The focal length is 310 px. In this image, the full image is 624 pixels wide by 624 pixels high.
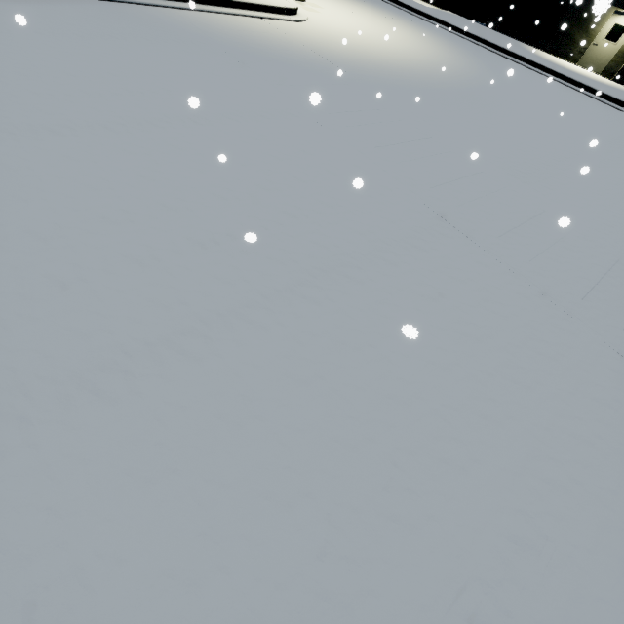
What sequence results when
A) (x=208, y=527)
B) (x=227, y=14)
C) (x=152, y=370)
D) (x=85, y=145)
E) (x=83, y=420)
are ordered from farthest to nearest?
(x=227, y=14)
(x=85, y=145)
(x=152, y=370)
(x=83, y=420)
(x=208, y=527)

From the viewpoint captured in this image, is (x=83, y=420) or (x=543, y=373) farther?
(x=543, y=373)

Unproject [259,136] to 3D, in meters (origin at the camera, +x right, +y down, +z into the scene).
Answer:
(-0.87, -2.91, 5.20)

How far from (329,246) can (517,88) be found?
45.1 ft

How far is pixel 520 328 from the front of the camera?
366cm

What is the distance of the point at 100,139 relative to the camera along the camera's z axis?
420 cm

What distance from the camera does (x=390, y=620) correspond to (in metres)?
1.84

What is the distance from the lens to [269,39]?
29.2ft

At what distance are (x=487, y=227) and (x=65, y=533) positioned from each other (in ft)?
19.2

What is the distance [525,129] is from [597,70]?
56.8 ft

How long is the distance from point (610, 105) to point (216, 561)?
21234 mm

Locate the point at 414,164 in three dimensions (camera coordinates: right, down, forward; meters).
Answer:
(1.93, -2.76, 5.84)

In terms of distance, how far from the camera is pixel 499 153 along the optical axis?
7148mm

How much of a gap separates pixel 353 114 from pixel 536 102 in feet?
29.8

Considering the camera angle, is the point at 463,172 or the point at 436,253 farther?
the point at 463,172

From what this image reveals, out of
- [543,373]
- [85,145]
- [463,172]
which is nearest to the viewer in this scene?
[543,373]

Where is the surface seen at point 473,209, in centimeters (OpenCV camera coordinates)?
(271, -173, 523)

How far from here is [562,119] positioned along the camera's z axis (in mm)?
10469

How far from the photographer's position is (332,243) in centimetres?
388

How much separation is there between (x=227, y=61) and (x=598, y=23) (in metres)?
23.8

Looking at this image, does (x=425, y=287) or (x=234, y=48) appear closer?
(x=425, y=287)

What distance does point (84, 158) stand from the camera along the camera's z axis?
3.87 metres

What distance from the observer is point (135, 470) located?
2.03 meters
